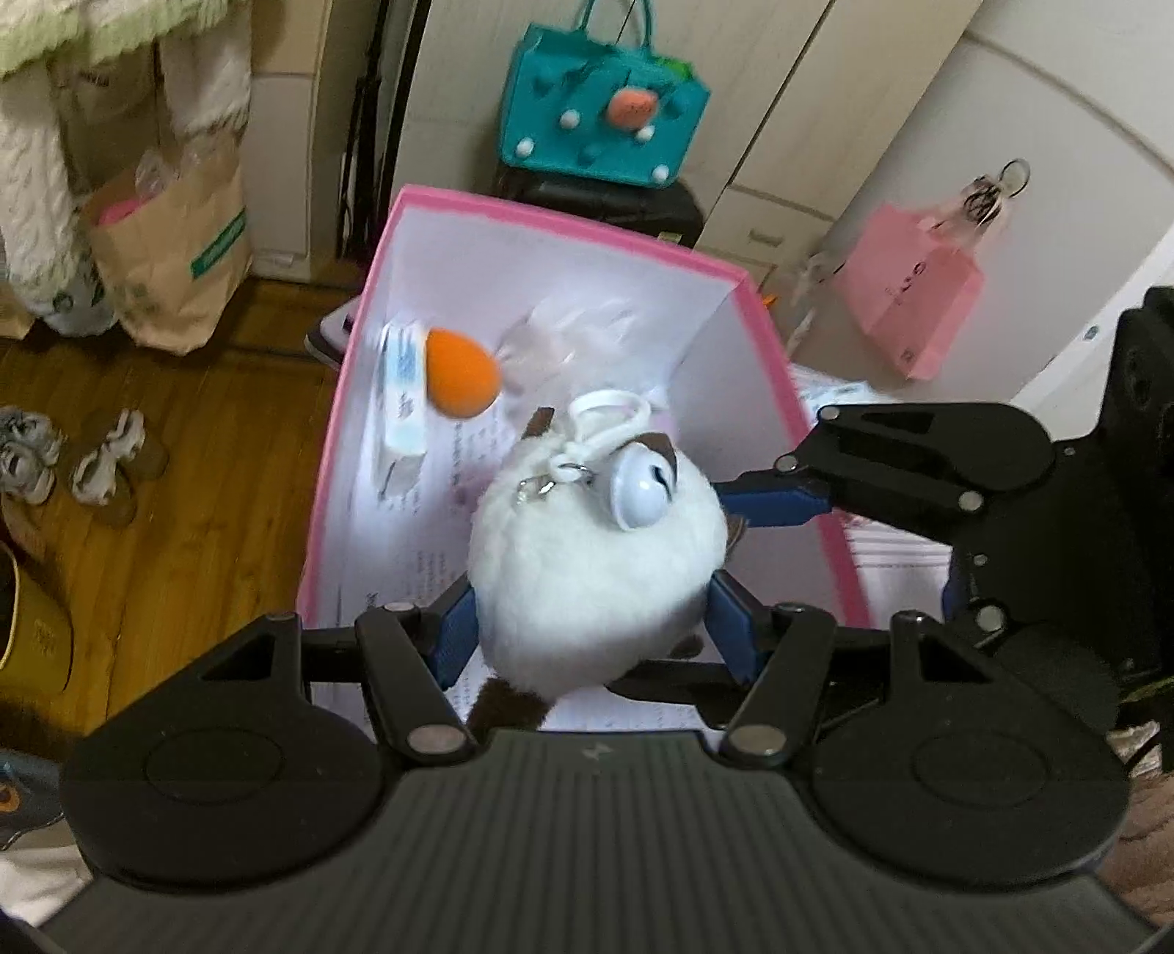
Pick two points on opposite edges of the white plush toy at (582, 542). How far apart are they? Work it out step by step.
Actual size ≈ 7.2 cm
Edge pixels: (472, 585), (715, 491)
Size in pixels = √((715 - 472)² + (585 - 491)²) = 261 px
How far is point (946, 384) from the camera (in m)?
0.895
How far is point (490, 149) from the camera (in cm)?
87.7
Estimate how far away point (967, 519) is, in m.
0.129
